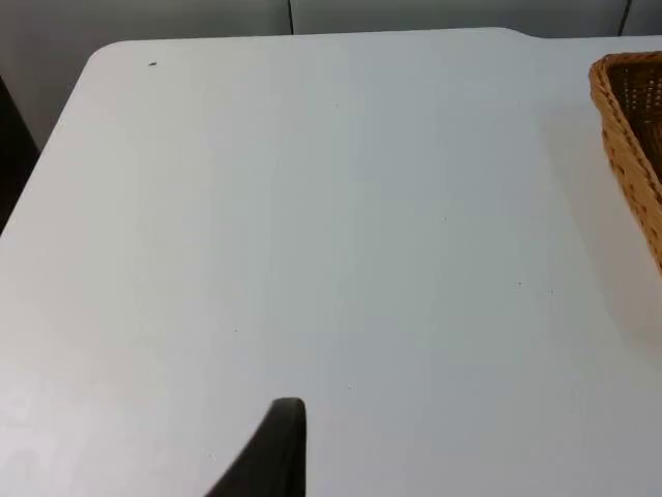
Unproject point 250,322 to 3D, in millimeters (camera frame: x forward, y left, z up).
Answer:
(495, 63, -58)

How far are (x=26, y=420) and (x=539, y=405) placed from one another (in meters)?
0.355

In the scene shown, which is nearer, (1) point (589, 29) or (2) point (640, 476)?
(2) point (640, 476)

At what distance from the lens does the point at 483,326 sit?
0.481m

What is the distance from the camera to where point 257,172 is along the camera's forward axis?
2.023 feet

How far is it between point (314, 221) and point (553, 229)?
20.7cm

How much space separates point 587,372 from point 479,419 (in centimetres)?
8.9

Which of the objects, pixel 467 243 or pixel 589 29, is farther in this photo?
pixel 589 29

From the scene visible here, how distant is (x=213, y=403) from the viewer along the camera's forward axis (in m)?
0.448

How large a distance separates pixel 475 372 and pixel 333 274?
14.0 centimetres

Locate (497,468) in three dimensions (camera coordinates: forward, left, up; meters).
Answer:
(0.407, -0.107, -0.141)

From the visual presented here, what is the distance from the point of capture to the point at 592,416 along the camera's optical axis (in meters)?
0.427

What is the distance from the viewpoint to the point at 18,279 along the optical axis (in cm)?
53.6

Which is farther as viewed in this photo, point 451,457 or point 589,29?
point 589,29

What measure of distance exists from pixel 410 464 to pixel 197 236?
0.271 meters

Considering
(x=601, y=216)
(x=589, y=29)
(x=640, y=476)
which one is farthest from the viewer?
(x=589, y=29)

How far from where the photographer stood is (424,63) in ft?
2.397

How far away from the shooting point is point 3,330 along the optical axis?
1.640ft

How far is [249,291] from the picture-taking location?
0.516 m

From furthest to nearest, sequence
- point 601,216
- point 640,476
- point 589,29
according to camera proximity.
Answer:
point 589,29 > point 601,216 > point 640,476

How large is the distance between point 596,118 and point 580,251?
0.187m

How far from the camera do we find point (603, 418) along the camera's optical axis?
426 mm

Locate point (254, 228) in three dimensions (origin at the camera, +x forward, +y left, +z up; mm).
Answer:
(564, 68, 18)
